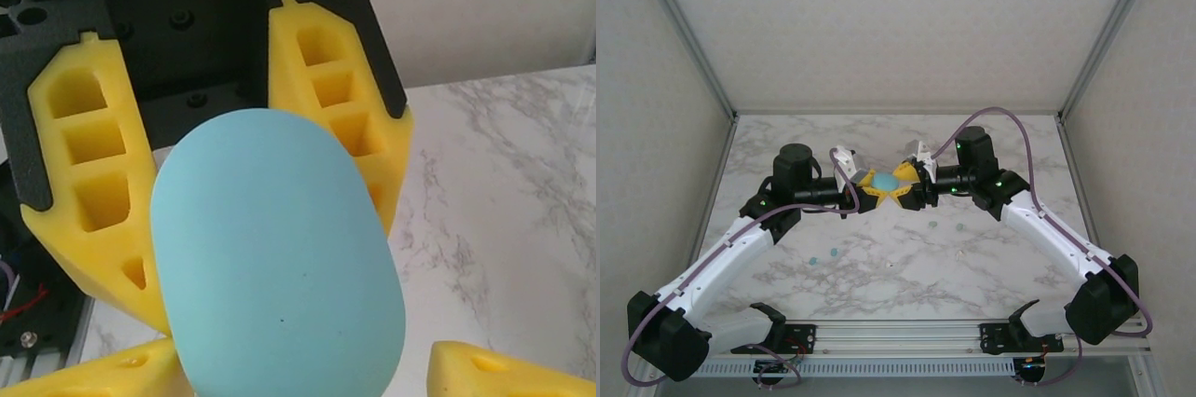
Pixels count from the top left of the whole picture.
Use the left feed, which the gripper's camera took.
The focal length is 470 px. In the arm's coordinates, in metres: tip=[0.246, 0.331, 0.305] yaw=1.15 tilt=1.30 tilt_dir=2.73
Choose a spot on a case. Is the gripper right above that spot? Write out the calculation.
Case: pixel (272, 271)
Going straight down, the gripper lands at: (311, 359)
Gap right in the picture ≈ -0.005 m
Gap up in the picture ≈ 0.001 m
Picture right, in the arm's axes = (cos(yaw), sin(yaw)) = (cos(1.15), sin(1.15)) = (0.408, 0.913)
Picture up, in the arm's axes = (-sin(yaw), cos(yaw)) = (-0.913, 0.408)
Move = gap right × picture right + gap up × picture up = -0.005 × (0.408, 0.913) + 0.001 × (-0.913, 0.408) = (-0.003, -0.004) m
Goal = tip + move = (0.246, 0.331) + (-0.003, -0.004) = (0.243, 0.327) m
Length of the move = √((-0.003)² + (-0.004)²) = 0.005 m
Lined up (within 0.02 m)? 0.005 < 0.02, so yes
